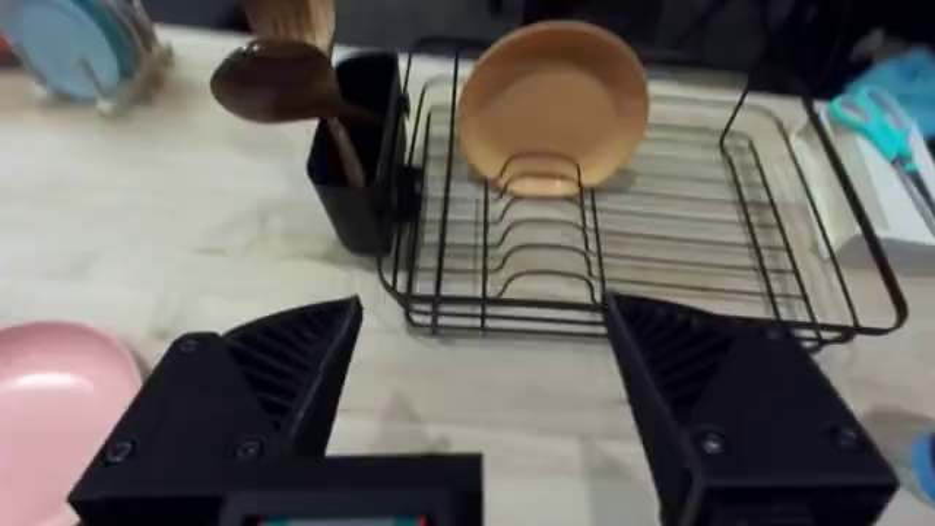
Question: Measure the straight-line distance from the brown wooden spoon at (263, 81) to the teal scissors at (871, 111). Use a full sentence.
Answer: The distance separating the brown wooden spoon at (263, 81) and the teal scissors at (871, 111) is roughly 62.1 centimeters.

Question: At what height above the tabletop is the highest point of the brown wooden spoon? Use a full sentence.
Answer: Measured up from the tabletop, the highest point of the brown wooden spoon is at 23.2 centimeters.

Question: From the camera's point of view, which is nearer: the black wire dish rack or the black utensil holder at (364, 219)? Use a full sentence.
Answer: Comparing how far the black wire dish rack and the black utensil holder at (364, 219) are from the camera, the nearer is the black utensil holder.

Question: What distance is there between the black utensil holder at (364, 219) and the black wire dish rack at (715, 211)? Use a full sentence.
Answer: The distance from the black utensil holder at (364, 219) to the black wire dish rack at (715, 211) is 36.9 centimeters.

